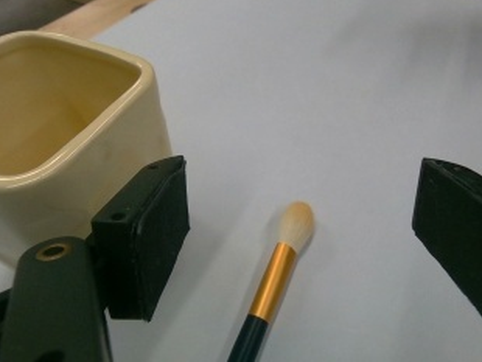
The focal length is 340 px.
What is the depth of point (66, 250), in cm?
6.8
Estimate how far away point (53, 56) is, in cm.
16.5
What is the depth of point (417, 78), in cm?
35.2
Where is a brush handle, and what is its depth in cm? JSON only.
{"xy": [254, 327], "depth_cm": 17.7}
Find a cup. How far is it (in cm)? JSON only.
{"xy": [53, 126], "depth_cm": 19.2}
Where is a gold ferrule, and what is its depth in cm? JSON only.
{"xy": [285, 257], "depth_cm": 20.2}
